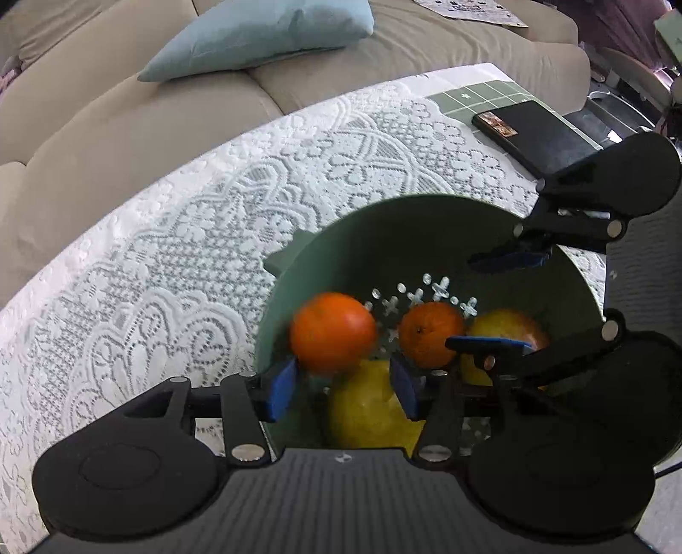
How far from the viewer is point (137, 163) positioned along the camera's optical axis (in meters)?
0.382

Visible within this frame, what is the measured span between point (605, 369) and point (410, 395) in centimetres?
7.2

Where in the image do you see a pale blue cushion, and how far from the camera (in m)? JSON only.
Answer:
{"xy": [264, 33], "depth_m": 0.409}

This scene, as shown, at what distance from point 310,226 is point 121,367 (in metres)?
0.227

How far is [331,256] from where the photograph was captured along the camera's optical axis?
7.51 inches

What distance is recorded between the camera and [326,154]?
1.096ft

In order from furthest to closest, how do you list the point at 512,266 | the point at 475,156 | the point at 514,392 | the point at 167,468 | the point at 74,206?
the point at 74,206 > the point at 475,156 > the point at 512,266 > the point at 514,392 > the point at 167,468

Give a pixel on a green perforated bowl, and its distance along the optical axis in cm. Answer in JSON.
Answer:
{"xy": [383, 230], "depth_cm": 19.9}

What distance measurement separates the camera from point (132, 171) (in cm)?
37.6

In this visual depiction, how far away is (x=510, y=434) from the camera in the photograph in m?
0.059

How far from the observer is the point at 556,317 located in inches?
6.87

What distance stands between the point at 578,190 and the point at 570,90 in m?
0.958

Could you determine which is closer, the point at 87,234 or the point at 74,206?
the point at 87,234

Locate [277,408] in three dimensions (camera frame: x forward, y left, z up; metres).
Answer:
(0.109, 0.024, -0.045)

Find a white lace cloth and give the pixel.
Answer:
[170, 255]

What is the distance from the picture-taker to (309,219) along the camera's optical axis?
0.293m

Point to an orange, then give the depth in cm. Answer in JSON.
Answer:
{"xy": [333, 330], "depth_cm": 14.5}

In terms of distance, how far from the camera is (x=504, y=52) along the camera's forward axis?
511 mm

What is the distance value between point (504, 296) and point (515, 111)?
11.80 inches

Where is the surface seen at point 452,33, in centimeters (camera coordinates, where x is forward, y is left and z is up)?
(50.6, -24.2, 55.3)

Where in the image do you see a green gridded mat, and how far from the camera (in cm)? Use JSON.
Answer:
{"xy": [477, 96], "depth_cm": 38.1}

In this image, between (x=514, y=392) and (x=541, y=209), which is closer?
(x=514, y=392)
